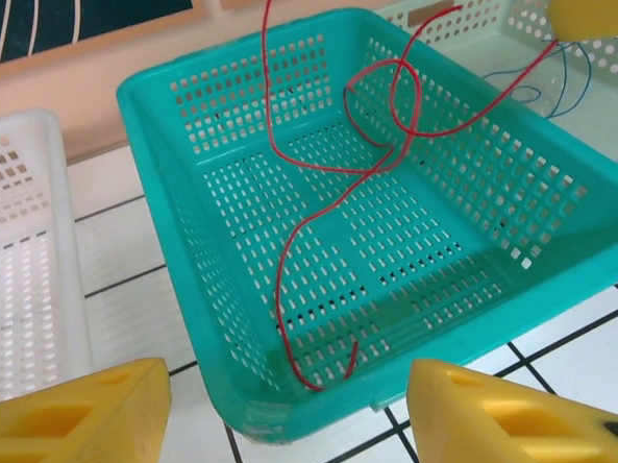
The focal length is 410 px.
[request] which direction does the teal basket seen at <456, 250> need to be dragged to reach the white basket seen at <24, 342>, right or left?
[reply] left
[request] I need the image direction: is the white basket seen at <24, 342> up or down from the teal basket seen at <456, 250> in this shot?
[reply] down
